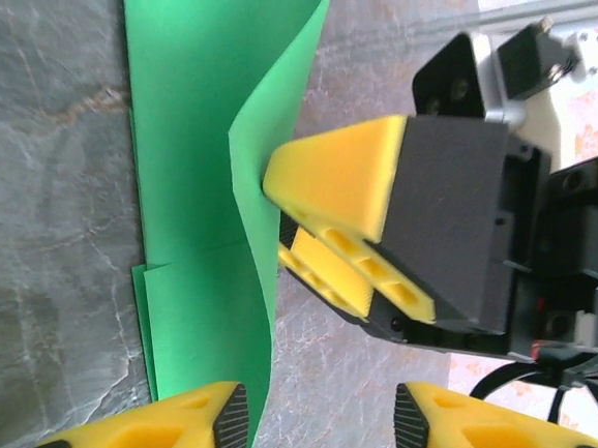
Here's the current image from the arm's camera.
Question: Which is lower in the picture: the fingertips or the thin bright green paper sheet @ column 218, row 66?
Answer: the fingertips

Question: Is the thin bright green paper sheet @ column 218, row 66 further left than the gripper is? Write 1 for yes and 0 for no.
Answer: 1

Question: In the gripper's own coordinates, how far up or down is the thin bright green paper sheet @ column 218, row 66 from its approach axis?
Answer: up by 0.068 metres

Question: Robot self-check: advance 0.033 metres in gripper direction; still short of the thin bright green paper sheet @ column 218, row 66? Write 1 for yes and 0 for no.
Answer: 1

